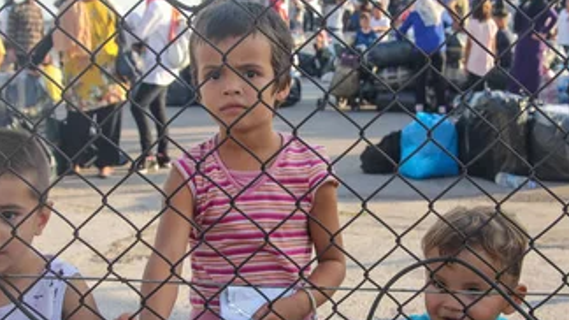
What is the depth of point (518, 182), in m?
7.57
